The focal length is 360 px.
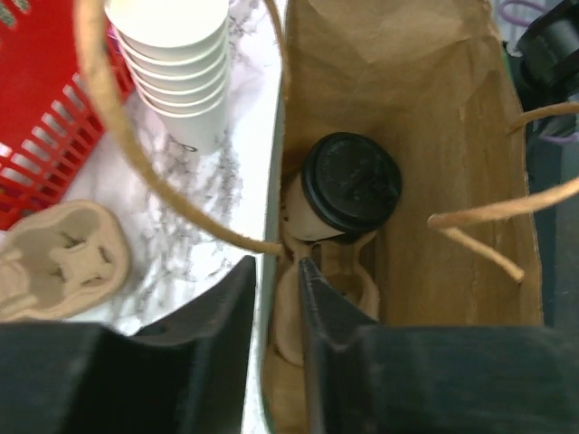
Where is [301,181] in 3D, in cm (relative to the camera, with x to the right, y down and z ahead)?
(0.8, -3.3, 29.5)

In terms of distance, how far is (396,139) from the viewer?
0.977ft

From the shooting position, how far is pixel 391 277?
330 mm

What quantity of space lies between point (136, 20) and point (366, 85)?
0.561 feet

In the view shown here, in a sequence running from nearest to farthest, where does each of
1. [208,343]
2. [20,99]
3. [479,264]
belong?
[208,343], [479,264], [20,99]

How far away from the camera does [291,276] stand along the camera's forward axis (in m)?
0.378

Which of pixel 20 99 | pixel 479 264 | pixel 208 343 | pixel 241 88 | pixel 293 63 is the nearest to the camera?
pixel 208 343

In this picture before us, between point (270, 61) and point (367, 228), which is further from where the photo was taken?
point (270, 61)

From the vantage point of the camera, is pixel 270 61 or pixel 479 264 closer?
pixel 479 264

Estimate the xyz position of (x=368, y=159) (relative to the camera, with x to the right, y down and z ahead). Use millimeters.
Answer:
(65, -52, 298)

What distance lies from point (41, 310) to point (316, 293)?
12.92 inches

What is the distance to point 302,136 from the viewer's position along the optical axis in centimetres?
31.9

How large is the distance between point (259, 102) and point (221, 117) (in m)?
0.106

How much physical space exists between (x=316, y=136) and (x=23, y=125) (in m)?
0.250

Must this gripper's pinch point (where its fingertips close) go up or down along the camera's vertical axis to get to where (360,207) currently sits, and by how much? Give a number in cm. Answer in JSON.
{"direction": "up", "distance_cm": 3.0}

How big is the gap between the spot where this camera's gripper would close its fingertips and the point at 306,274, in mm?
32

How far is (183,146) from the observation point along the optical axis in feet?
1.378

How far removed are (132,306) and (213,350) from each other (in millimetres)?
363

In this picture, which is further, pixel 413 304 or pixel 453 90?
pixel 413 304

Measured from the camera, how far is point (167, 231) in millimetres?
409

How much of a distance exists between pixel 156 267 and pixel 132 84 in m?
0.230

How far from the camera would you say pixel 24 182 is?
1.090ft

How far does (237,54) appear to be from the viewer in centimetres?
48.0

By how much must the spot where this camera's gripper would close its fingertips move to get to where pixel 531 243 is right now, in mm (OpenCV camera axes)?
(125, -8, 25)

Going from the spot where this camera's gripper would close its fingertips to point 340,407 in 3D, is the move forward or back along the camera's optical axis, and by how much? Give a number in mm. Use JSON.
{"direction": "back", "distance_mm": 102}

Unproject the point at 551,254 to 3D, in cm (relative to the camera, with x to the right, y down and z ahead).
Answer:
(32.7, 4.2, 44.2)

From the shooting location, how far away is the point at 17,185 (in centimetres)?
32.1
